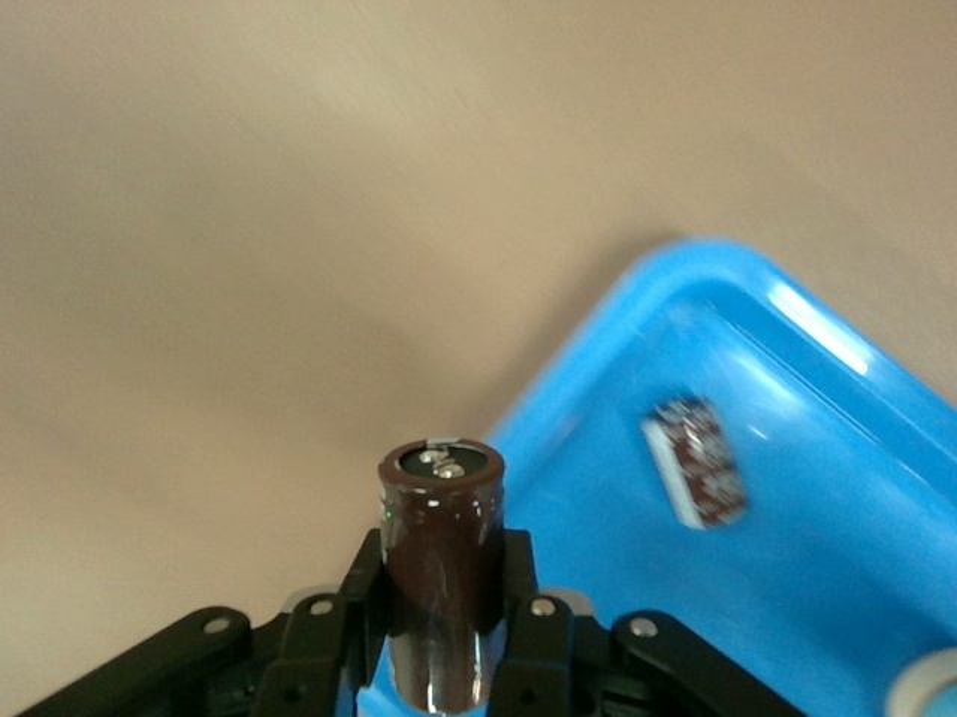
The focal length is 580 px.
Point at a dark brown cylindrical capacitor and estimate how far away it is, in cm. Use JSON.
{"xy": [443, 538], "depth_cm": 12.5}
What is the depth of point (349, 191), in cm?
25.9
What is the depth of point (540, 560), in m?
0.27
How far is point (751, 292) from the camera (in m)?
0.21
